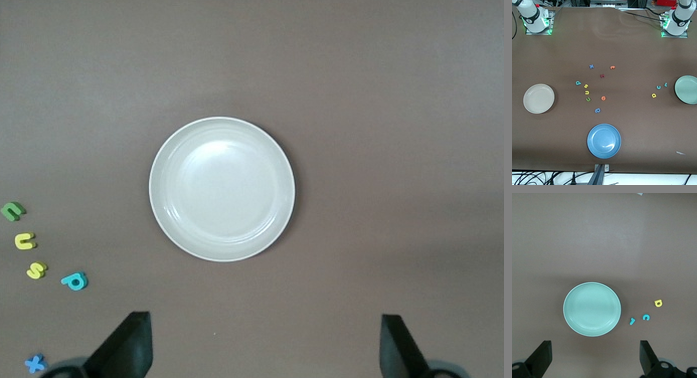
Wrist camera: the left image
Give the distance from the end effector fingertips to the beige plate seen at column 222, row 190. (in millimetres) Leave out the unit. 396
